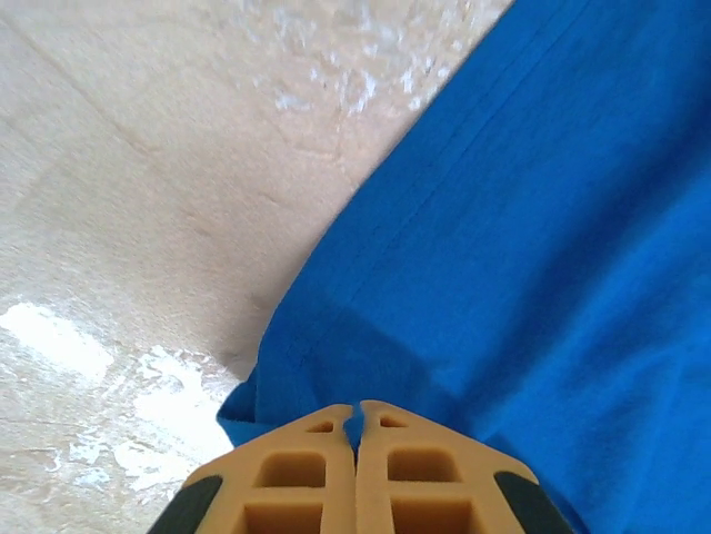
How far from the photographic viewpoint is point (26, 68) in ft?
0.323

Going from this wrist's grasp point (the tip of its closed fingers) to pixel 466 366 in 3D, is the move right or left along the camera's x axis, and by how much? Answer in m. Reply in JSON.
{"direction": "right", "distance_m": 0.038}

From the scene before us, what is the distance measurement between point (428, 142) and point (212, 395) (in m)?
0.097

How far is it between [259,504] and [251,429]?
0.066 metres

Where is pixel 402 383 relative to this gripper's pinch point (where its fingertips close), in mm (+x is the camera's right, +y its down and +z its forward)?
(16, 4, 46)

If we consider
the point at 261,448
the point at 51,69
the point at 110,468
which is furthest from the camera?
the point at 110,468

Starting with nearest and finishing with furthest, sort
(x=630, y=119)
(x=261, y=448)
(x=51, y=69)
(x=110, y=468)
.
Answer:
(x=261, y=448) → (x=51, y=69) → (x=110, y=468) → (x=630, y=119)

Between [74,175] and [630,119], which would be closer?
[74,175]

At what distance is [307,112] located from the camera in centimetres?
11.8

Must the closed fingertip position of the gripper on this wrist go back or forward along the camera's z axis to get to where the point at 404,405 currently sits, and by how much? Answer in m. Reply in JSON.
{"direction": "forward", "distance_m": 0.047}

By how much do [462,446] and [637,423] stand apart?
5.17 inches

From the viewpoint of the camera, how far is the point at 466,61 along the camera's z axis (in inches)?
5.02

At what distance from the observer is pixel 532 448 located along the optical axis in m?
0.157

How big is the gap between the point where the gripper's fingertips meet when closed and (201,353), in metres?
0.052

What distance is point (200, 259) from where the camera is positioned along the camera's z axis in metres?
0.117

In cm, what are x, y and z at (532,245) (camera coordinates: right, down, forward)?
(6.1, -0.6, 14.5)

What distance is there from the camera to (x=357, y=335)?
13.4cm

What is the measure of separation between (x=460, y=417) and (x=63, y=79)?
0.149 metres

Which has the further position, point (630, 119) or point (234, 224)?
point (630, 119)

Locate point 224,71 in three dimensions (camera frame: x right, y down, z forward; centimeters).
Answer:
(-3.2, -4.9, 11.0)

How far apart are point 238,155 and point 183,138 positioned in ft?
0.046

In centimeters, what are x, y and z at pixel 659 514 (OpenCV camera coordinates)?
(13.0, 10.5, 18.0)

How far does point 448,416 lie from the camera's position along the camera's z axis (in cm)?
14.5

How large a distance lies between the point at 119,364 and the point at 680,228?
0.606ft

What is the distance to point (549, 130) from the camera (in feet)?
0.457

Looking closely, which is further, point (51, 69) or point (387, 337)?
point (387, 337)

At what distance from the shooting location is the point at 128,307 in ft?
0.374
